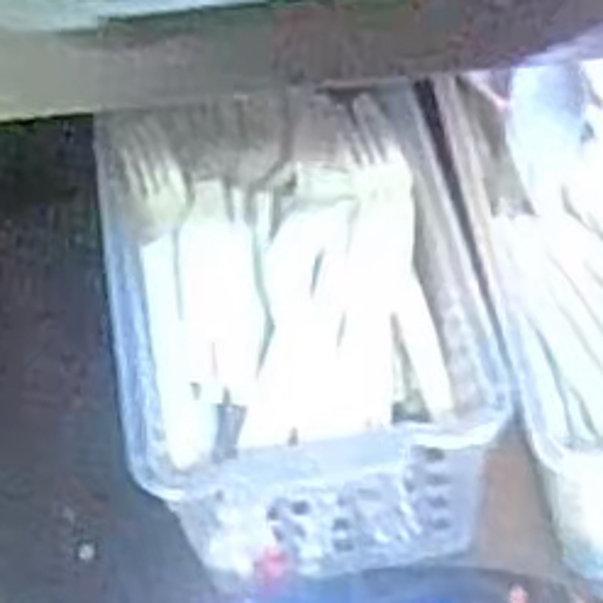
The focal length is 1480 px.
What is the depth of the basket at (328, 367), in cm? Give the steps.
Endpoints: (271, 92), (338, 573)
Actual size ≈ 18.9 cm
Apparent size = sqrt((338 - 271)^2 + (573 - 92)^2) = 486 px
Depth = focal length * actual size / apparent size = 1480 * 18.9 / 486 = 57.6 cm
